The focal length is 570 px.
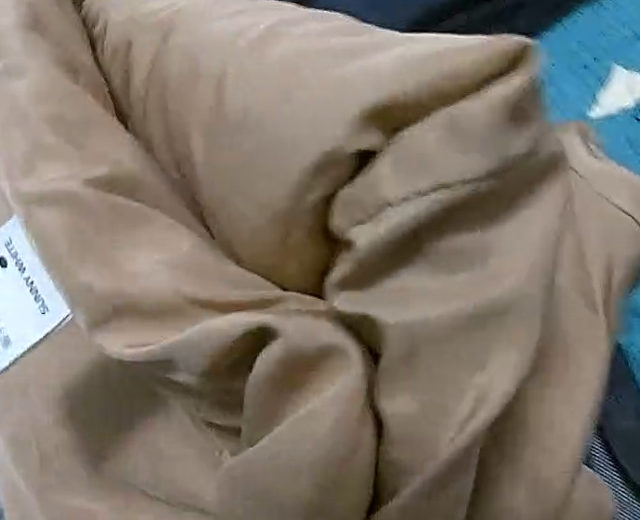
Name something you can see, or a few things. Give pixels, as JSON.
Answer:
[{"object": "tan shirt", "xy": [303, 211]}]

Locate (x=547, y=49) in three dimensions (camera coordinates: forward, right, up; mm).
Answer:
(284, 124, 121)

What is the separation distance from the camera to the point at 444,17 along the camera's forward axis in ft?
1.039

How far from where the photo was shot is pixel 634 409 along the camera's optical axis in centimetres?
15.6

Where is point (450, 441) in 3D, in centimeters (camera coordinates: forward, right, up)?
(7.7, 1.9, -2.5)

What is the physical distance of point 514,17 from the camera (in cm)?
30.4

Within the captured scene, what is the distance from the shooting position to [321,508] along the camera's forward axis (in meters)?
0.070

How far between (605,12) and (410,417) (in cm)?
29.6

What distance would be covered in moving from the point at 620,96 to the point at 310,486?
0.246m

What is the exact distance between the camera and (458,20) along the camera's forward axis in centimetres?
31.4

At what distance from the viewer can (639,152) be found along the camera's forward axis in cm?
21.4

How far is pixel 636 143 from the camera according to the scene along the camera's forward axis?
21.7 centimetres

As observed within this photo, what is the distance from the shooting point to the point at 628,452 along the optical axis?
0.149 meters
